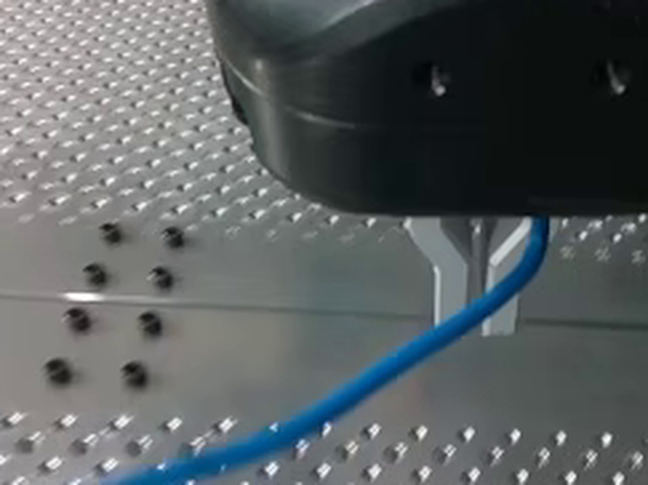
**What's the range from the camera to the point at (254, 321)? No need to be exact.**
376 millimeters

**Does the point at (166, 262) fall at a range of less than 170 millimeters from the camera?**
nope

**What depth does the camera see the point at (6, 171) at? No need to be exact.**
454 millimeters

**Hey, which is nearer the camera, the point at (41, 107) or the point at (462, 465)?**
the point at (462, 465)

